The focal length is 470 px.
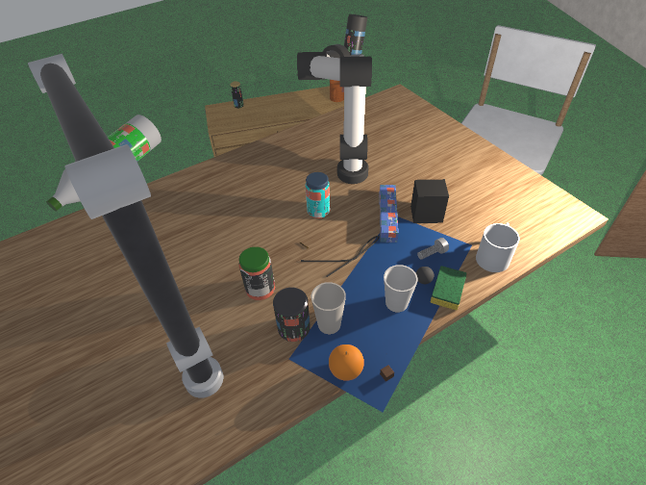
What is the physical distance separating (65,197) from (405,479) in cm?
141.4

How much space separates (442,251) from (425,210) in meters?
0.124

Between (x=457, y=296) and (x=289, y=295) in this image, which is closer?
(x=289, y=295)

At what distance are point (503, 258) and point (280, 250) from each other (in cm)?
55.0

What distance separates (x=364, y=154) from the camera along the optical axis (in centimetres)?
131.8

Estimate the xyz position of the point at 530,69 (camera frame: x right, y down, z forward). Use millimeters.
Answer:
(953, -794, 2164)

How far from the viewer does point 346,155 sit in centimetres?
132.2

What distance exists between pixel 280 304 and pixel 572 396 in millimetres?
1448

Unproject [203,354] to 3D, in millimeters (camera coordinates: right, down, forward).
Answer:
(-223, 209, 870)

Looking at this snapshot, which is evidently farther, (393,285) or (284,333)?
(393,285)

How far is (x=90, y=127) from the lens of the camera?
58.8cm

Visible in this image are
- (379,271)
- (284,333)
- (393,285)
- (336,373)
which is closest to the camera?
(336,373)

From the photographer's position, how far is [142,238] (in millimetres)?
563

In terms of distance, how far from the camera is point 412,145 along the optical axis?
4.943 ft

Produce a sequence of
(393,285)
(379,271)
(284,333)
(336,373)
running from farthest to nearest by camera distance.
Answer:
1. (379,271)
2. (393,285)
3. (284,333)
4. (336,373)

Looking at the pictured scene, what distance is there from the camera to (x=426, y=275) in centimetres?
110.6

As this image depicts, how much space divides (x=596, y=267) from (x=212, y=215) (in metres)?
1.887

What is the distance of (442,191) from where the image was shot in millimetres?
1209

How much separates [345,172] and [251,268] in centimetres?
48.7

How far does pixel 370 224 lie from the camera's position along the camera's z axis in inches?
50.26

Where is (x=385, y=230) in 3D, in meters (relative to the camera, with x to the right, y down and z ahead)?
(0.160, -0.031, 1.209)

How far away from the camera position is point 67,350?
1.041m

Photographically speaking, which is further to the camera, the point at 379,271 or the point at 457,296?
the point at 379,271
